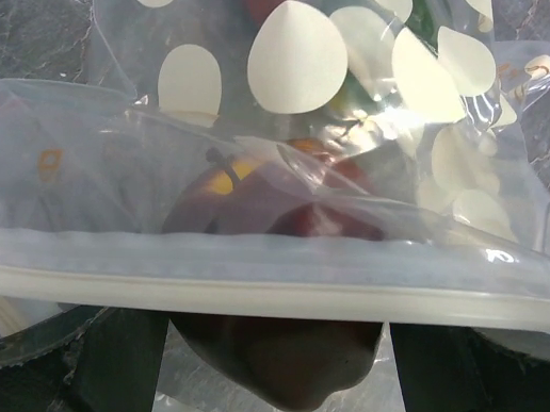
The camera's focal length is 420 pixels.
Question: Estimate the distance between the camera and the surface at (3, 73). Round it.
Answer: about 17cm

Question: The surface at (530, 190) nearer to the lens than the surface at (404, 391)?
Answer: no

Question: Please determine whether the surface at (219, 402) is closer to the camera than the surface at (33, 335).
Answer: no

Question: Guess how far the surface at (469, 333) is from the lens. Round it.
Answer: about 8cm

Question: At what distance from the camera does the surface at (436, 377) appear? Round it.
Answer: about 10cm

